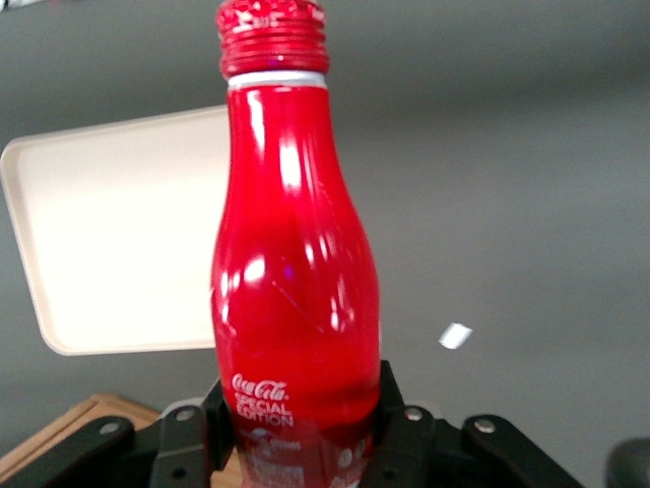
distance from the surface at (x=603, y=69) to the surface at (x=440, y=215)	0.20 meters
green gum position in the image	No green gum in view
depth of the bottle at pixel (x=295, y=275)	0.09 meters
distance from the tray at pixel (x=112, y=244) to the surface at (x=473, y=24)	0.46 meters
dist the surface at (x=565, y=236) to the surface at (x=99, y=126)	0.52 meters
